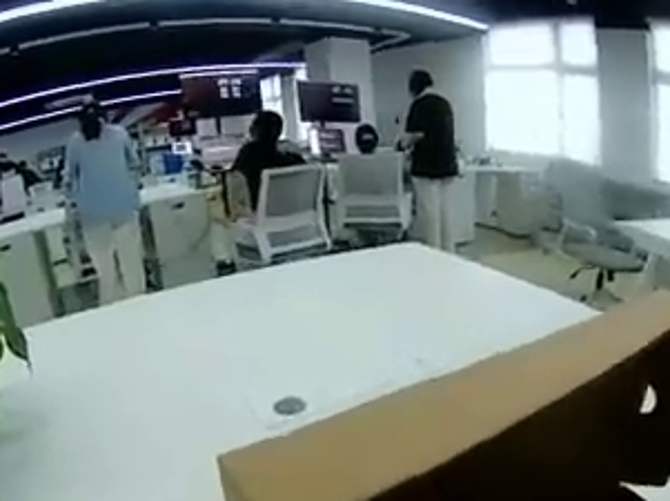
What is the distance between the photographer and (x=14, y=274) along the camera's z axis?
2.517 m

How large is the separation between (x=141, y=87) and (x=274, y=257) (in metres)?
4.676

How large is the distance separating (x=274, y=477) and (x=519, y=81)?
18.085ft

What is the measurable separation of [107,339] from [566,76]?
5017mm

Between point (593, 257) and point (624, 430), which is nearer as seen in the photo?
point (624, 430)

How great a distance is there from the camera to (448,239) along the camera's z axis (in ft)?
12.268

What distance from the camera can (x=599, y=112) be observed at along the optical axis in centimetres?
409.3

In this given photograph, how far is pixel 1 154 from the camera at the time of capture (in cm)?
500.5

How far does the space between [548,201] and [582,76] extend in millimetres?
1458

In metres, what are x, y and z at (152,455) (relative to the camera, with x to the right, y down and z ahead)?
(-0.205, 0.224, 0.461)

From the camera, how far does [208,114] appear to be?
310.0cm

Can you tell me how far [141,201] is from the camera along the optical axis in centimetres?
285.1

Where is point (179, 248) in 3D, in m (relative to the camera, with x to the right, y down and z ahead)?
(-1.024, -0.040, 3.012)

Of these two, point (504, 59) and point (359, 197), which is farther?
point (504, 59)

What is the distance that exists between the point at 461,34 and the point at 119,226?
15.551ft

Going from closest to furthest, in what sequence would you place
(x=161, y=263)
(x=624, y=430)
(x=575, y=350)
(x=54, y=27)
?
(x=575, y=350), (x=624, y=430), (x=161, y=263), (x=54, y=27)

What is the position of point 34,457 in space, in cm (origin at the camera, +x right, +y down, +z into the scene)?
(-36.9, 23.5, 44.7)

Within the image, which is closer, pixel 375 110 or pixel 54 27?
pixel 54 27

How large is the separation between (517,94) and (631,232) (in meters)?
3.362

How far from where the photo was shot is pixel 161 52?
5621 millimetres

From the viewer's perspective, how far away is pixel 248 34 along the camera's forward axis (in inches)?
219.35

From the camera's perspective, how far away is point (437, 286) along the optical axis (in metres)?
1.000

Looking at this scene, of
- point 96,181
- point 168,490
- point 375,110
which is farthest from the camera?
point 375,110
